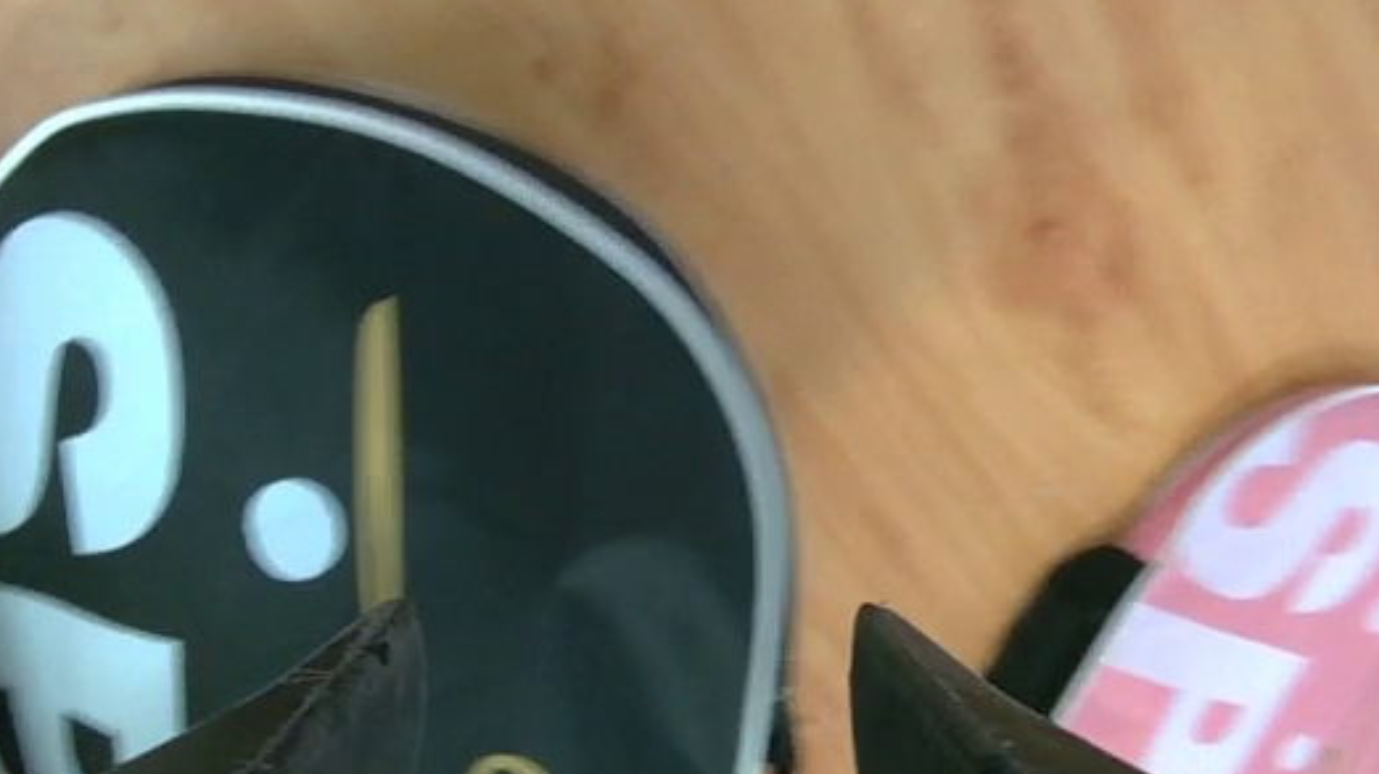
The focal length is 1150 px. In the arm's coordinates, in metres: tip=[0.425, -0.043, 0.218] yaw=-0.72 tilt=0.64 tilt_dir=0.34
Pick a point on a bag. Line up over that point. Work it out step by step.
Bag: pixel (241, 249)
Spot straight below the gripper: (490, 435)
Offset right in the image ~ -0.041 m
Offset up in the image ~ 0.033 m
Image right, in the arm's axes = (cos(yaw), sin(yaw)) = (cos(-0.72), sin(-0.72)) = (0.752, -0.659)
Image up, in the arm's axes = (-sin(yaw), cos(yaw)) = (0.659, 0.752)
Move = offset right * image right + offset up * image up = -0.041 * (0.752, -0.659) + 0.033 * (0.659, 0.752) = (-0.009, 0.052) m
Goal = tip + move = (0.425, -0.043) + (-0.009, 0.052) = (0.416, 0.009) m
Length of the move = sqrt((-0.009)**2 + 0.052**2) = 0.053 m
Already lined up (within 0.02 m)? 0.053 >= 0.02, so no
